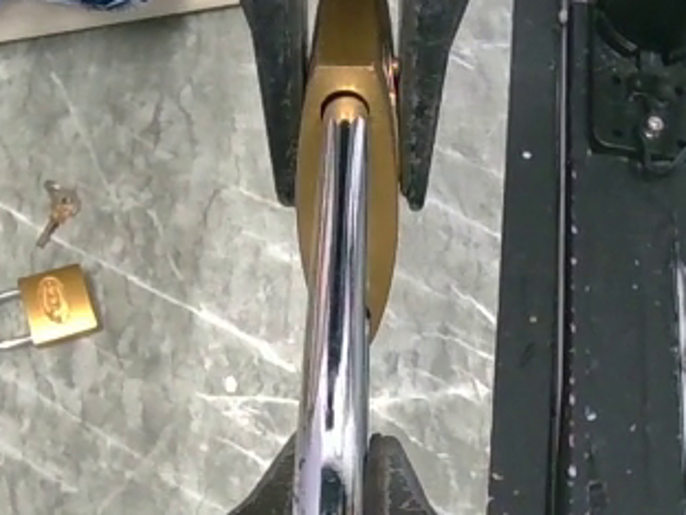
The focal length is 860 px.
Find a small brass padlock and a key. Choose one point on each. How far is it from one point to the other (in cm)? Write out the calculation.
Small brass padlock: pixel (53, 298), depth: about 42.4 cm
Key: pixel (64, 199), depth: about 45.7 cm
Difference across the image: about 5.5 cm
Depth difference = 45.7 - 42.4 = 3.3 cm
Straight-line distance = sqrt(difference across the image^2 + depth difference^2) = sqrt(5.5^2 + 3.3^2) = 6.4 cm
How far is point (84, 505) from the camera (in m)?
0.40
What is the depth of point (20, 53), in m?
0.49
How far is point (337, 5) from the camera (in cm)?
13.6
